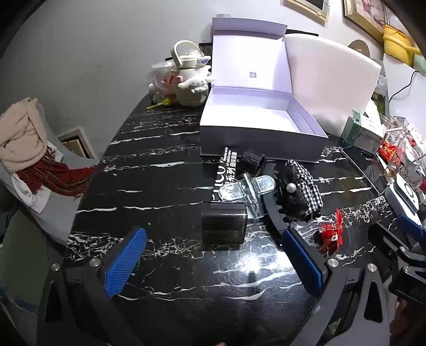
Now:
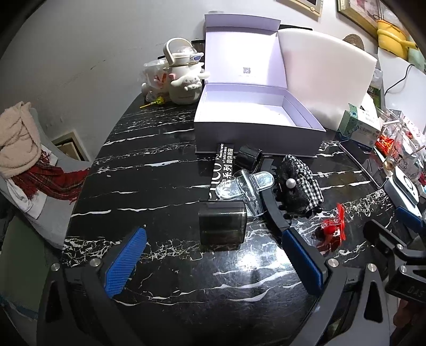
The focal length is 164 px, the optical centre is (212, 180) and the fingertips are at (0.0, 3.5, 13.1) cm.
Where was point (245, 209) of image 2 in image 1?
[246, 211]
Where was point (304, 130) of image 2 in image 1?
[306, 135]
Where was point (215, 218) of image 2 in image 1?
[217, 218]
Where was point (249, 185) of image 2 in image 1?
[251, 188]
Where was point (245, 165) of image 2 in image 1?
[248, 168]
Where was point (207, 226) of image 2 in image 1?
[209, 226]
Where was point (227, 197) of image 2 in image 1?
[229, 199]
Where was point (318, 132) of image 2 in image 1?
[321, 138]
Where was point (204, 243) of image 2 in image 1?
[205, 242]
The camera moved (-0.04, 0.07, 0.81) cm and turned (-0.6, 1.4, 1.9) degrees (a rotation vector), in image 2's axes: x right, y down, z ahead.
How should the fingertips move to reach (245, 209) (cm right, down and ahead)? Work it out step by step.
Match in image 1: (246, 211)
Lens distortion: small
Without the rotation = (246, 211) rotated by (0.6, -1.4, -1.9) degrees = (243, 208)
Parallax in x = 243 - 245 = -2 px, too small to triangulate
Depth ≈ 14.5 cm
Right of the camera ≈ 3.0 cm
Down from the camera ≈ 2.7 cm
Offset = (right, down, depth) - fingertips = (3.0, 2.7, 14.5) - (0.0, 3.5, 13.1) = (3.0, -0.8, 1.4) cm
If I closed now, would that point be between the fingertips? no
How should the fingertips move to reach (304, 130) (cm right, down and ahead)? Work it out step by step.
Match in image 1: (306, 135)
Lens distortion: too large to triangulate
Depth ≈ 22.2 cm
Right of the camera ≈ 14.6 cm
Down from the camera ≈ -8.0 cm
Offset = (right, down, depth) - fingertips = (14.6, -8.0, 22.2) - (0.0, 3.5, 13.1) = (14.6, -11.5, 9.1) cm
If I closed now, would that point be between the fingertips? no
